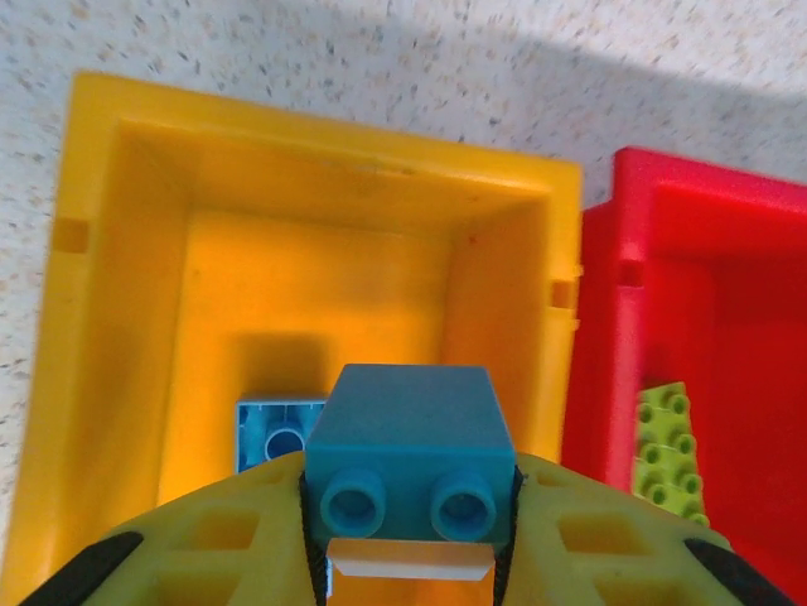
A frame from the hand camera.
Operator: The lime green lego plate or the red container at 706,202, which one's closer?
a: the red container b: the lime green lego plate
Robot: a
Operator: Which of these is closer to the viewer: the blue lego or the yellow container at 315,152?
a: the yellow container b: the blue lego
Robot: b
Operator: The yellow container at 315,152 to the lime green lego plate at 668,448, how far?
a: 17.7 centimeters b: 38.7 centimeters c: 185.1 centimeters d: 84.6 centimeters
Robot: a
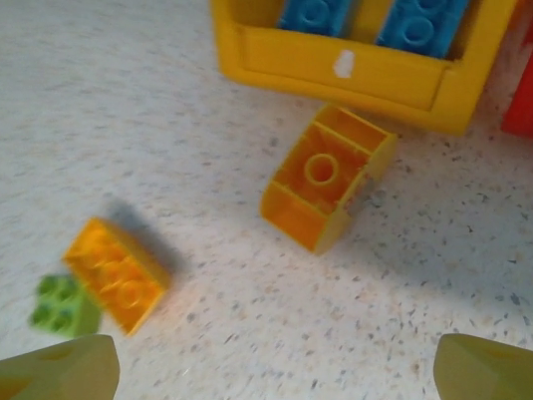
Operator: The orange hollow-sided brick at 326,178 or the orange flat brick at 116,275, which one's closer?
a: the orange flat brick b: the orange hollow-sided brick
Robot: b
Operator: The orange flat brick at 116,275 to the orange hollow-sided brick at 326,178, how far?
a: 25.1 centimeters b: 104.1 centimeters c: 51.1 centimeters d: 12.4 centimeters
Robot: d
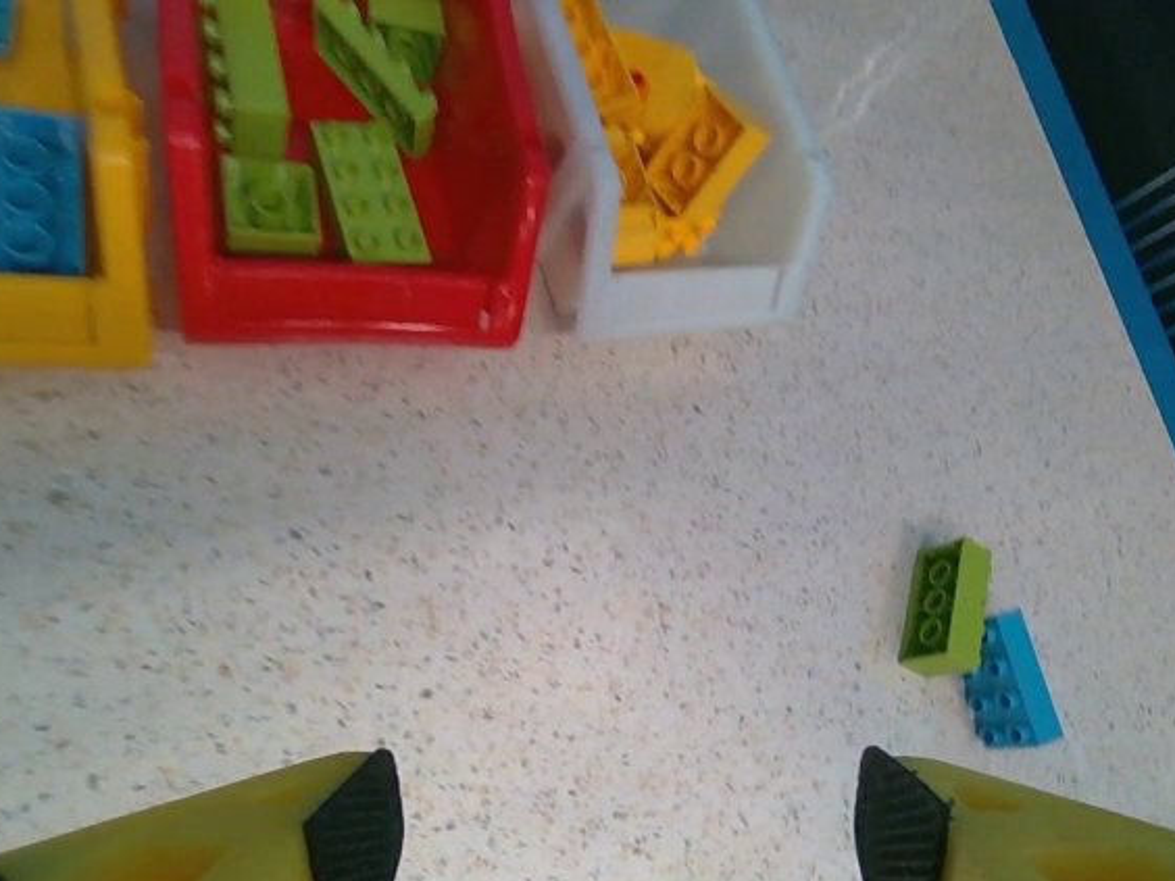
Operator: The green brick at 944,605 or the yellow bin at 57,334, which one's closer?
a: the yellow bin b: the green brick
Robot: a
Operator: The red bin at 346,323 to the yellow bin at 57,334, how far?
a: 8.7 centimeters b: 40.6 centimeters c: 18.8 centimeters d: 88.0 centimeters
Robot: a
